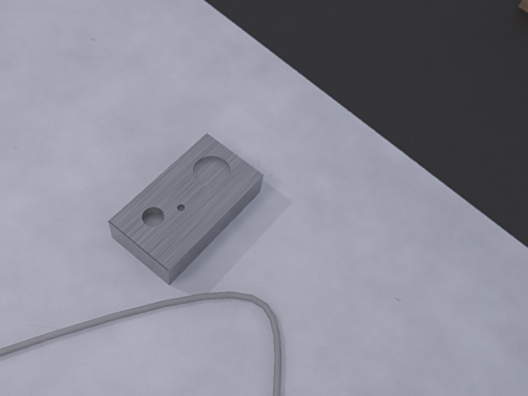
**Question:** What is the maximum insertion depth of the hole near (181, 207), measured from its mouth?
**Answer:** about 0.3 centimetres

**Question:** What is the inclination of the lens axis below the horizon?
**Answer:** about 59°

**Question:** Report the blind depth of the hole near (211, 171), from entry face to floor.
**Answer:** about 0.3 centimetres

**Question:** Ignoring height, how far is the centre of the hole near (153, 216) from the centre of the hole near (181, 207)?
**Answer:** about 1.8 centimetres

